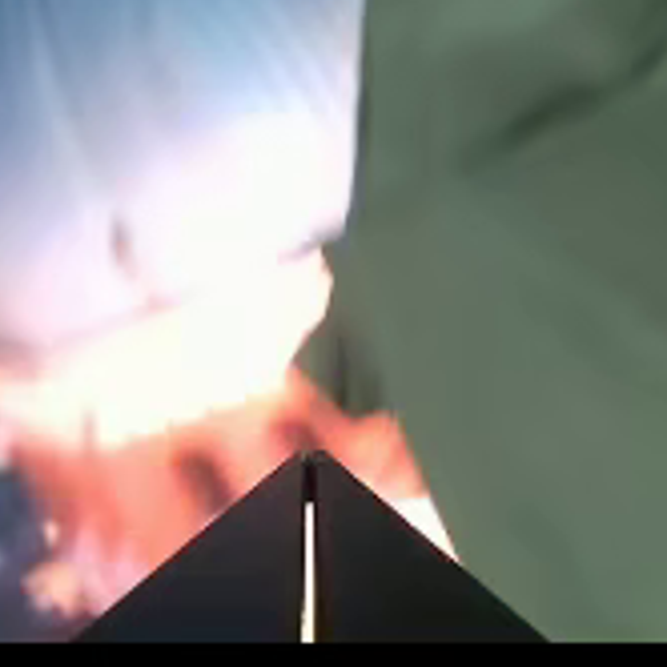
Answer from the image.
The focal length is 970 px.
Let me check the distance from pixel (423, 174) to pixel (150, 411).
a) 16.0 centimetres b) 50.7 centimetres c) 28.5 centimetres
a) 16.0 centimetres
Let me know the depth of pixel (423, 174).
a) 57.9 centimetres b) 40.8 centimetres
b) 40.8 centimetres
Camera distance of pixel (150, 411)?
a) 241.4 centimetres b) 43.3 centimetres c) 76.8 centimetres d) 136.1 centimetres
b) 43.3 centimetres
Estimate the distance that separates pixel (351, 239) and pixel (158, 407).
a) 3.7 centimetres b) 20.3 centimetres c) 6.5 centimetres d) 11.5 centimetres
d) 11.5 centimetres
Length of the straight line joining pixel (166, 58) and pixel (448, 106)?
a) 13.3 centimetres b) 6.2 centimetres
a) 13.3 centimetres
